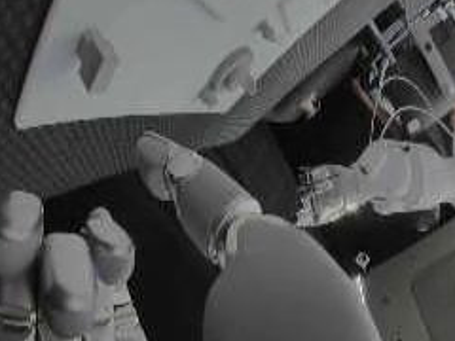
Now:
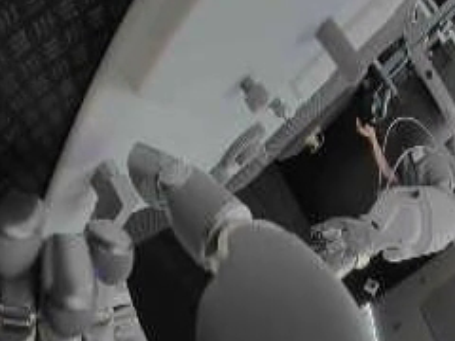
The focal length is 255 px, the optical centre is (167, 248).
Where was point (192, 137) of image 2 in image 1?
[177, 33]
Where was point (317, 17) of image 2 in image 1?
out of view
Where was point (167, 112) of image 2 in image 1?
out of view
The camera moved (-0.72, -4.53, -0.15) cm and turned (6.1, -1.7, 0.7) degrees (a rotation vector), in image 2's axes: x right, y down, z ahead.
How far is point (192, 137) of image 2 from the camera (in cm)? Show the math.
Same point in image 1: (177, 33)
Lens distortion: too large to triangulate
Depth by eye ≈ 18.0 cm
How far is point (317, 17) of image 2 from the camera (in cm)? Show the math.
Same point in image 1: out of view, so can't triangulate
Depth by eye ≈ 10.9 cm
